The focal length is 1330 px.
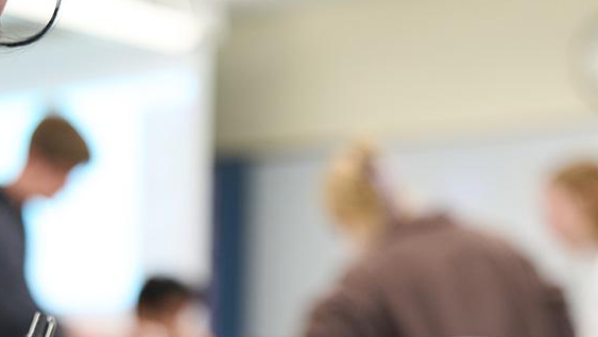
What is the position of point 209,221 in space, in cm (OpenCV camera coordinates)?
(-39, 23, 585)

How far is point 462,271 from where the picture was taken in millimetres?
3475

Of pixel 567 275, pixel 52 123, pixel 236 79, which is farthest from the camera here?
pixel 236 79

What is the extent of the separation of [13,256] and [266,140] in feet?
10.8

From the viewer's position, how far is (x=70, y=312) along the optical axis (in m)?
5.48

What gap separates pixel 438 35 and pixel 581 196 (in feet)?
6.92

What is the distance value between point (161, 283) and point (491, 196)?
148 cm

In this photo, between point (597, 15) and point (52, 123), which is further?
point (597, 15)

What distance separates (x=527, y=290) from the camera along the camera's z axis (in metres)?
3.56

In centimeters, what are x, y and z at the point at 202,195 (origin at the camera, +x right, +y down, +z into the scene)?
(-41, 11, 570)

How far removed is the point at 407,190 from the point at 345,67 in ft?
2.23

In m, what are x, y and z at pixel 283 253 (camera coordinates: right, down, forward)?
(-0.07, 0.38, 5.90)

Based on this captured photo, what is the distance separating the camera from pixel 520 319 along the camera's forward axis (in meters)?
3.56

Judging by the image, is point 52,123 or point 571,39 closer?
point 52,123

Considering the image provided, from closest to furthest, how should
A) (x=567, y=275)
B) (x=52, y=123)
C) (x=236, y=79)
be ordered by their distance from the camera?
1. (x=52, y=123)
2. (x=567, y=275)
3. (x=236, y=79)

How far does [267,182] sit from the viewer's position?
603 cm

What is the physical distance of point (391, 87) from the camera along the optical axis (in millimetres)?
5756

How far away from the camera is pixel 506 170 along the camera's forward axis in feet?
17.6

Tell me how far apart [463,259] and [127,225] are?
245 centimetres

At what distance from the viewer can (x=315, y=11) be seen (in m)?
6.02

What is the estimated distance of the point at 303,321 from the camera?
19.0ft

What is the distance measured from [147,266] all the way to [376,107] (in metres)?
1.20
